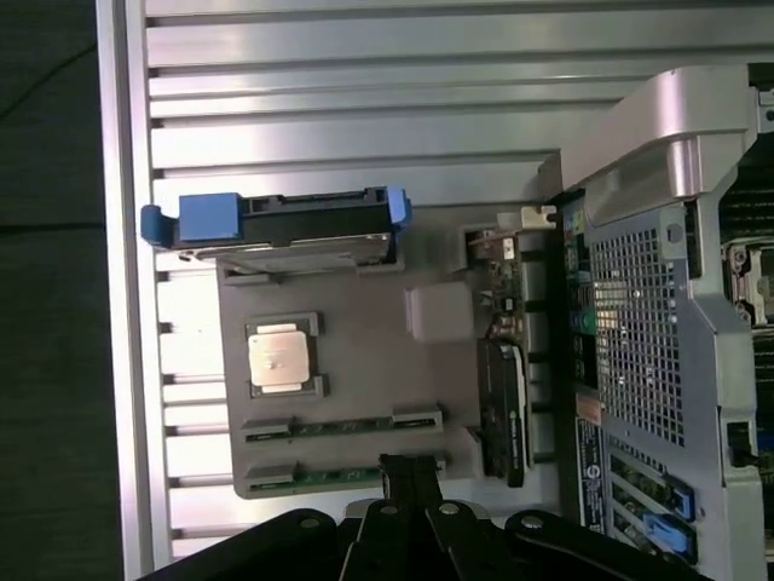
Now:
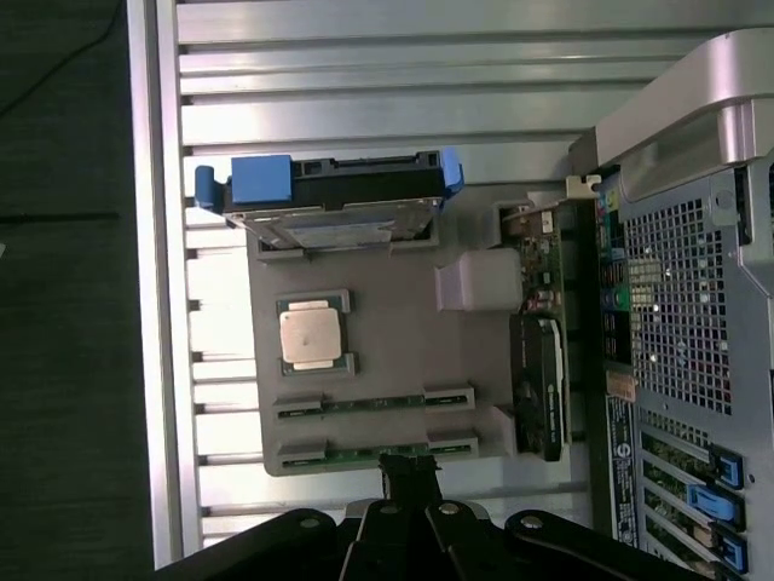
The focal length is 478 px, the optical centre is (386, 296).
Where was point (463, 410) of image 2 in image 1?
[432, 433]
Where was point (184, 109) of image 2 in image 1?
[154, 132]
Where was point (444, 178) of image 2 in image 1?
[390, 215]
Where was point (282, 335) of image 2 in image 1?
[250, 359]
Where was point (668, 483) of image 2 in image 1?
[635, 506]
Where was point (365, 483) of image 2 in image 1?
[336, 505]
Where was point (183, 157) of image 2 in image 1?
[153, 180]
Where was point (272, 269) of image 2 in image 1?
[241, 292]
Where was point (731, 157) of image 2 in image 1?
[679, 191]
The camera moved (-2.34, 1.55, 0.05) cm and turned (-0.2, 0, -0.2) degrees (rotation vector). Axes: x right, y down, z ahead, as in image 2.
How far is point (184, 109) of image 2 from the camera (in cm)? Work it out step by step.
Same point in image 1: (154, 132)
Lens distortion: small
Without the rotation = (154, 132) rotated by (0.2, 0, 0.2) degrees = (154, 129)
Disparity in x = 154 - 184 = -30 px
Pixels from centre = 154 - 386 = -232 px
Depth = (focal length * move right - pixels from centre * move ahead) / disparity = (478 * (-2.34) - (-232) * 0.05) / (-30) = (-1118.52 - (-11.6)) / (-30) = -1106.92 / (-30) = 36.9 cm
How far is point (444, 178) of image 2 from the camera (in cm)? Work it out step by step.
Same point in image 1: (390, 215)
Lens distortion: small
Without the rotation = (390, 215) rotated by (0.2, 0, 0.2) degrees = (390, 213)
Disparity in x = 390 - 444 = -54 px
Pixels from centre = 390 - 386 = 4 px
Depth = (focal length * move right - pixels from centre * move ahead) / disparity = (478 * (-2.34) - 4 * 0.05) / (-54) = (-1118.52 - 0.2) / (-54) = -1118.72 / (-54) = 20.7 cm
